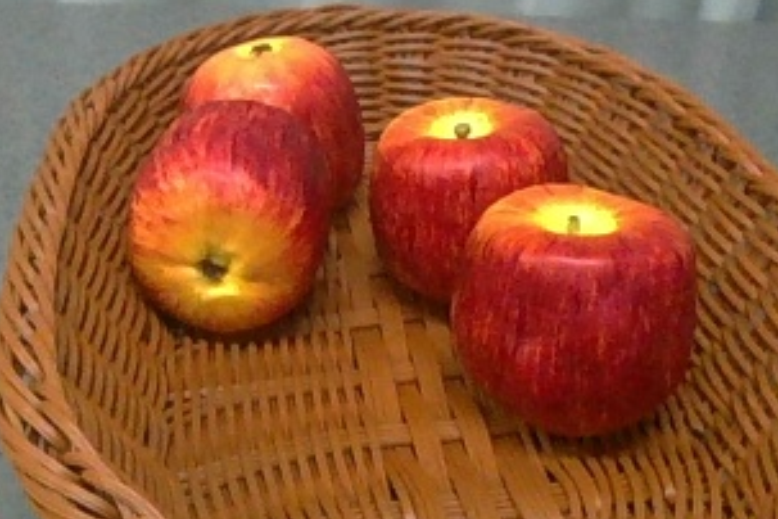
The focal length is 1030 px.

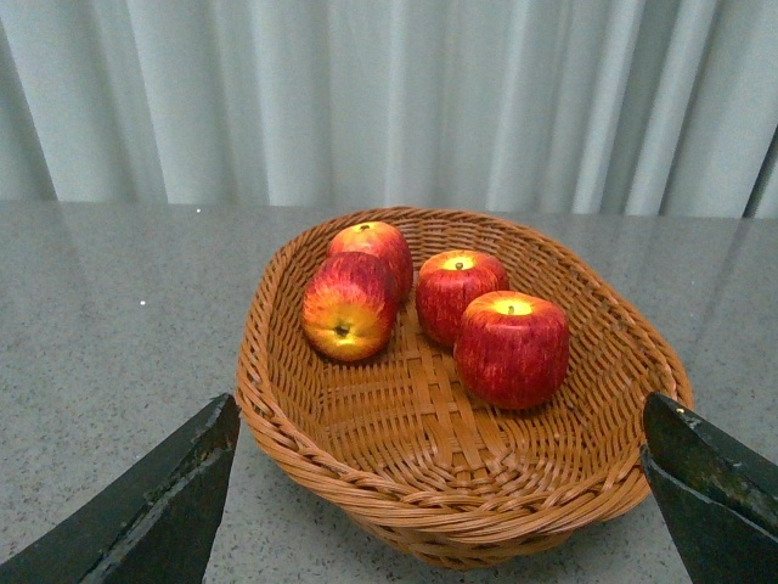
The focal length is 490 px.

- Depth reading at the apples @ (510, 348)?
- Approx. 27.4 centimetres
